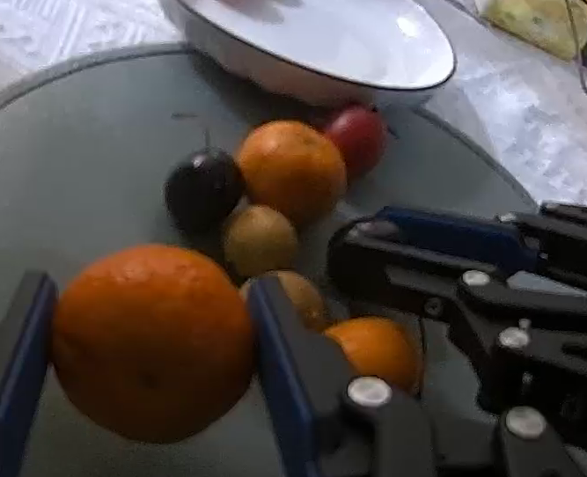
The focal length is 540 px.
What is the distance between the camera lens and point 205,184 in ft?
0.559

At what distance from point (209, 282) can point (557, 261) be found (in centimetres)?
12.9

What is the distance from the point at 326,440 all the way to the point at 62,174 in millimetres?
141

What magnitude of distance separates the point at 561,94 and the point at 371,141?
0.922ft

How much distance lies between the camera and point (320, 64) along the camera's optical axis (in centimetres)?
27.3

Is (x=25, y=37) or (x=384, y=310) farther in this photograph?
(x=25, y=37)

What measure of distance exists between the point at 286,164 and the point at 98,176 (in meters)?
0.067

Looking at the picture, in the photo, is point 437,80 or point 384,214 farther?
point 437,80

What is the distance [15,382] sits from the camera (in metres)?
0.078

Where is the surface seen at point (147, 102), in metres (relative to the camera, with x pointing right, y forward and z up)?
(-0.061, 0.216, 0.057)

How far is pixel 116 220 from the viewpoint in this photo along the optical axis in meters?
0.175

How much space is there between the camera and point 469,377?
195 millimetres

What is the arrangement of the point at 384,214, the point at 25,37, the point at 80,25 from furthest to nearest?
the point at 80,25
the point at 25,37
the point at 384,214

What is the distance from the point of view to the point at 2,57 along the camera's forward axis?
20.2 centimetres

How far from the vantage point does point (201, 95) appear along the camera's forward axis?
23.2 cm

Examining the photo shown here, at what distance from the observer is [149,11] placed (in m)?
0.265

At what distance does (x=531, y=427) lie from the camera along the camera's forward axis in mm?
80

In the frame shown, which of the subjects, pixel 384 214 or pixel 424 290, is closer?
pixel 424 290

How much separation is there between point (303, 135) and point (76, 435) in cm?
12.1

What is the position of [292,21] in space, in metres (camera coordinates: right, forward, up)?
(0.003, 0.293, 0.123)

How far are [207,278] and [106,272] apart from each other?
0.80 inches

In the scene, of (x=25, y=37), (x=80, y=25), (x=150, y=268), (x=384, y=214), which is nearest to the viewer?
(x=150, y=268)

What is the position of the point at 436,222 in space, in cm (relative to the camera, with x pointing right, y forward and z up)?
(5.0, 18.2, 0.4)
